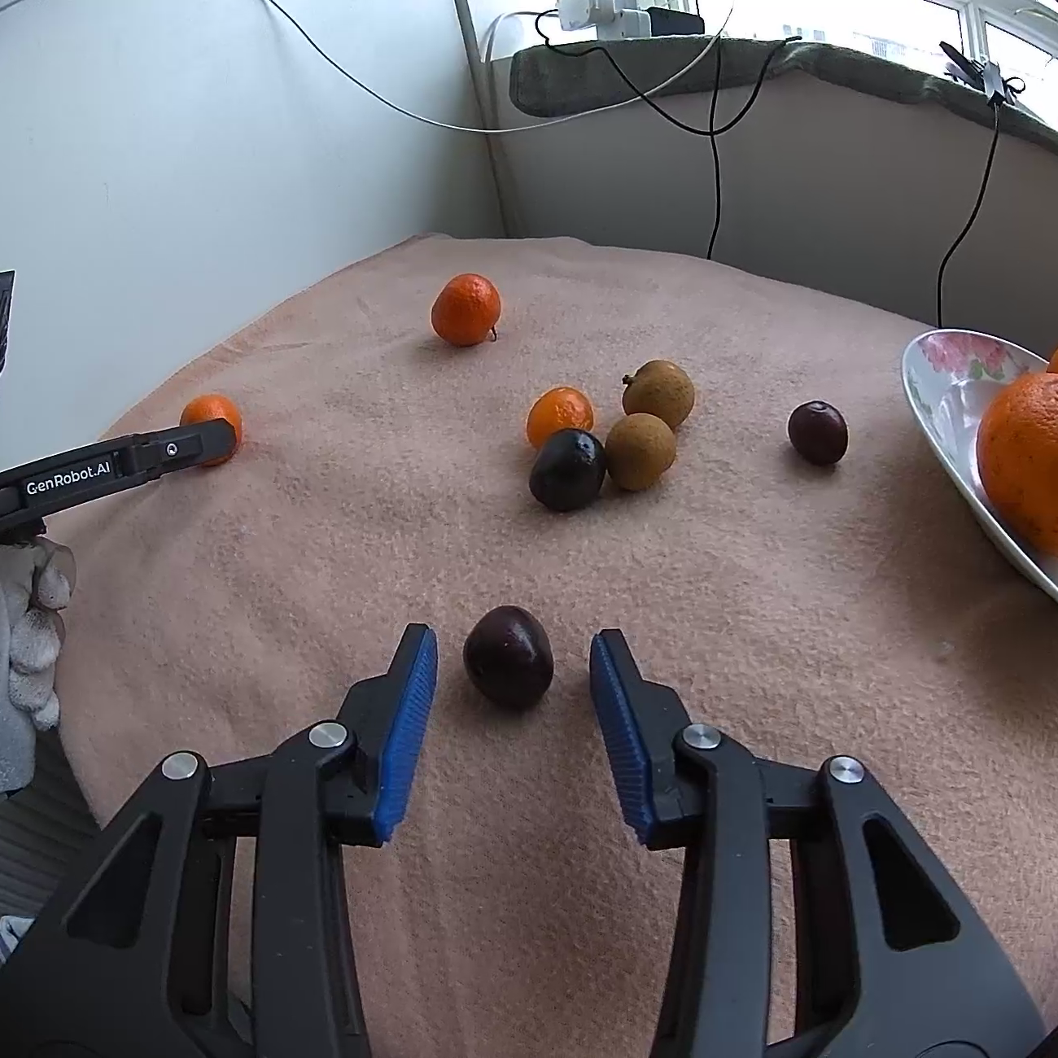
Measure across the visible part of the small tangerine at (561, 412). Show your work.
Real span ≈ 2.6 cm
Opposite edges: (525, 427), (590, 402)
Apparent span = √((590 - 525)² + (427 - 402)²) = 70 px
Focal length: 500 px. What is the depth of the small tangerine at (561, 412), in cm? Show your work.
Distance from the camera = focal length × real span / apparent span = 500 × 2.6 / 70 = 18.6 cm
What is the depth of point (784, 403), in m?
0.19
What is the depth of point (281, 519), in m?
0.19
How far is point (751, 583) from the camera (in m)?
0.14
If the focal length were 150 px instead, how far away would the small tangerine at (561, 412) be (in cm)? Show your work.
Distance from the camera = focal length × real span / apparent span = 150 × 2.6 / 70 = 5.6 cm
